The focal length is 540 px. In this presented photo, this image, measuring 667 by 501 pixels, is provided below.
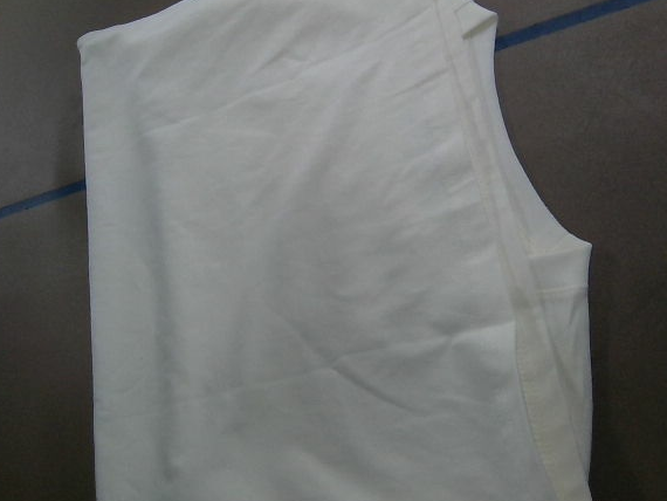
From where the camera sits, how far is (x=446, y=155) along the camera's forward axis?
0.340 metres

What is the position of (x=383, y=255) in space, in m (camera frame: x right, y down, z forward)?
(0.031, 0.003, 0.338)

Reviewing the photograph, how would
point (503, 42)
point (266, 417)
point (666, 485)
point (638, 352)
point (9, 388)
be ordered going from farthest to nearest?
point (9, 388) → point (503, 42) → point (266, 417) → point (638, 352) → point (666, 485)

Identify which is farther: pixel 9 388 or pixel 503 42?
pixel 9 388

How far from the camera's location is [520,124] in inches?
13.16

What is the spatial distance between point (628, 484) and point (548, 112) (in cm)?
20.7

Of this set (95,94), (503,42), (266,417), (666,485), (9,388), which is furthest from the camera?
(95,94)

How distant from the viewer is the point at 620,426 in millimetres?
270

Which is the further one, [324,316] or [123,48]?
[123,48]

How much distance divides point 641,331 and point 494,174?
0.382ft

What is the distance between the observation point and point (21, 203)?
478 millimetres

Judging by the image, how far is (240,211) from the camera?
38.6cm

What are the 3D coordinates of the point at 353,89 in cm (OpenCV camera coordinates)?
(1.4, -11.3, 38.0)

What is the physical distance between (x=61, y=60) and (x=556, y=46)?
1.448ft

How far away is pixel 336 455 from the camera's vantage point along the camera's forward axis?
313 millimetres

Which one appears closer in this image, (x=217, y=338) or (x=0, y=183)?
(x=217, y=338)

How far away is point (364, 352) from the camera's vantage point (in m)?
0.326

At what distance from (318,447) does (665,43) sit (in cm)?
30.9

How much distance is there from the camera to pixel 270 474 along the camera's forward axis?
320mm

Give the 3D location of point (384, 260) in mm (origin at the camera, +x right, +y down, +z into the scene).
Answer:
(32, 6, 337)

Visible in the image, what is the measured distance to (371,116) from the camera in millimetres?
368

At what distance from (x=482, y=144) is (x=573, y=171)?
0.055 meters

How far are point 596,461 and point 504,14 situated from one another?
0.275 meters
